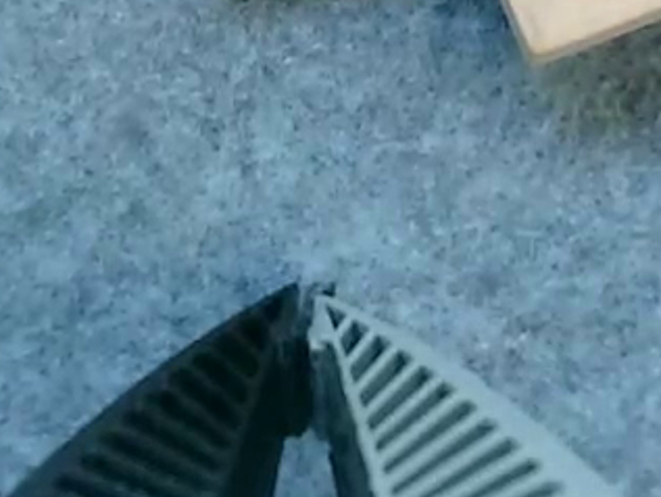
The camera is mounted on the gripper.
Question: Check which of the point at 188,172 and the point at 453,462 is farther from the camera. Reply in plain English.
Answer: It would be the point at 188,172.

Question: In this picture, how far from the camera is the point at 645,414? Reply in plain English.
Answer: 12.7 centimetres, roughly.

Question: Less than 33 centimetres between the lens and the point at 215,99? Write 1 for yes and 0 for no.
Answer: 1

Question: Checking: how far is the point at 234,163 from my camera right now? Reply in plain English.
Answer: It's about 13.8 centimetres away.

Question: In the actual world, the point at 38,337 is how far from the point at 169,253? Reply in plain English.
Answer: approx 2.4 centimetres

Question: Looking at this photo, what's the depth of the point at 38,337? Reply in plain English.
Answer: Looks like 14.6 centimetres.

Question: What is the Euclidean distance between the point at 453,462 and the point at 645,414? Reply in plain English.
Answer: Approximately 4.4 centimetres.

